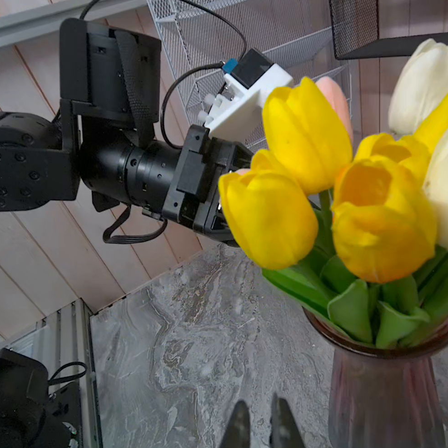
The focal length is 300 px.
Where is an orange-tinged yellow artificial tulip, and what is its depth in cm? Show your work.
Pixel: (270, 216)
Edge pixels: (242, 175), (299, 260)
Size in the image = sqrt((299 - 242)^2 + (260 - 175)^2) = 102 px
Actual size: about 3.9 cm
Depth = focal length * actual size / size in the image = 300 * 3.9 / 102 = 11.5 cm
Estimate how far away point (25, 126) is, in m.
0.215
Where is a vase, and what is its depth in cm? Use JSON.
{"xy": [385, 409], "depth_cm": 21.6}
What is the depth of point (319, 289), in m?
0.147
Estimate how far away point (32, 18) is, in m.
0.438
